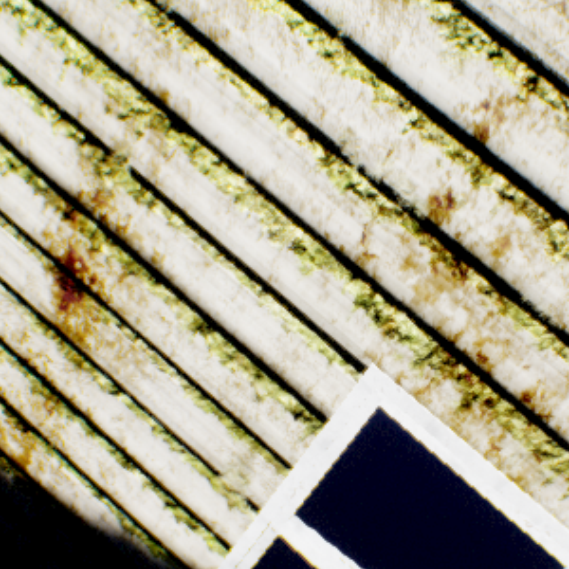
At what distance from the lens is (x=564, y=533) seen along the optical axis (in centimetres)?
168

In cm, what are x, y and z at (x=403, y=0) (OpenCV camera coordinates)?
(33, -75, 173)

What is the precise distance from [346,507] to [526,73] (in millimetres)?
4377

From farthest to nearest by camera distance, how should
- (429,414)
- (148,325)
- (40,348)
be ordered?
(40,348), (148,325), (429,414)

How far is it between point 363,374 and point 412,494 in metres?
4.33

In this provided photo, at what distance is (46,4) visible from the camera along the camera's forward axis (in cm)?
233

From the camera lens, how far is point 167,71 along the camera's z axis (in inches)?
84.3

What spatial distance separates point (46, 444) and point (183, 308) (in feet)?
3.36

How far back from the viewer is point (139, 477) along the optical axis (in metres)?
2.54

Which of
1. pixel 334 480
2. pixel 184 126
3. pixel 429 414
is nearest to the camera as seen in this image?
pixel 429 414

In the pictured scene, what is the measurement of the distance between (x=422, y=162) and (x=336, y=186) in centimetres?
28

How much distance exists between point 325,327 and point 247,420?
50cm

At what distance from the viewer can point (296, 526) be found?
87.4 inches

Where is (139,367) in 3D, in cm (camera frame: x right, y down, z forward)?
(-53, 33, 243)

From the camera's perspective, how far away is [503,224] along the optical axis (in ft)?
5.46

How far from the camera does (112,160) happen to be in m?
2.31

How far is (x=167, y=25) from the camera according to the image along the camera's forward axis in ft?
6.93

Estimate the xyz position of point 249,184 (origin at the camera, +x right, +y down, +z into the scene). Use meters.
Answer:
(-0.09, -0.30, 2.06)

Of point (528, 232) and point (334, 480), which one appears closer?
point (528, 232)

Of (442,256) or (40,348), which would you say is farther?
(40,348)

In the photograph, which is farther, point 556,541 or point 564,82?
point 556,541

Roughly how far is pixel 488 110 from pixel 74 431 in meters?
2.05

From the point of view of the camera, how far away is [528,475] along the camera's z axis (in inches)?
67.9
